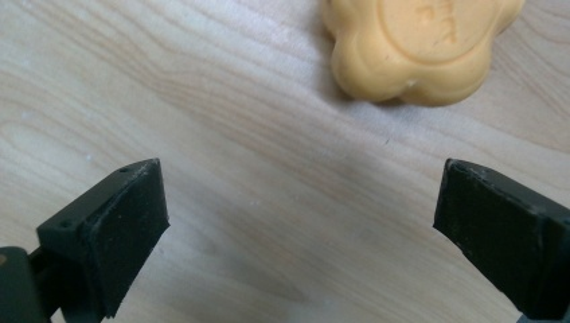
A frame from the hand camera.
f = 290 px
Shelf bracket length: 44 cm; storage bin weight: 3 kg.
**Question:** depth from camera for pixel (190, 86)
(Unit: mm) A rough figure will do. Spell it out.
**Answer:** One hundred twenty-one millimetres.

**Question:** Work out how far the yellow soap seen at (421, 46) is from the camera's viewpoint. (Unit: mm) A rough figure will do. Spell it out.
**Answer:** Eighty-nine millimetres.

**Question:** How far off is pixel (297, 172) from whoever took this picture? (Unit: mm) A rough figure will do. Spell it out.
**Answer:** One hundred twenty-nine millimetres.

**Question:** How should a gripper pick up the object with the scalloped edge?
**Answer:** Gently, by its opposite sides

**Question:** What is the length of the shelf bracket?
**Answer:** The shelf bracket is 44 cm long.

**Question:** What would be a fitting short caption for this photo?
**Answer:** Gripper nearing a lobed object

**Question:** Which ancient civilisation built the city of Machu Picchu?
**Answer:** The Inca

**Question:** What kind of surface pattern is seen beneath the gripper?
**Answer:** Light wood grain

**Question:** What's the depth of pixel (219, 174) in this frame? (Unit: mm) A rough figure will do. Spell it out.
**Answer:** One hundred twenty-eight millimetres.

